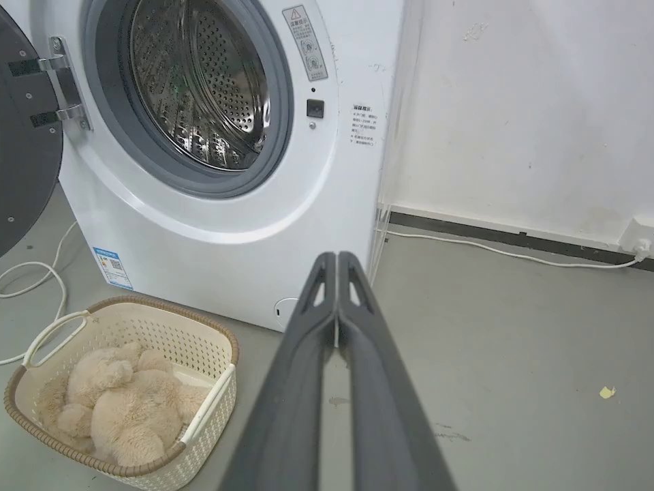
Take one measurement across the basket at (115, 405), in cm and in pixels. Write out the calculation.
Actual span ≈ 25.8 cm
Edge pixels: (88, 467), (162, 302)
Span in the image = √((162 - 88)² + (467 - 302)²) = 181 px
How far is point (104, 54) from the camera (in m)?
0.492
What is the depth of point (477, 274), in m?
0.909
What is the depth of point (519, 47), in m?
0.739
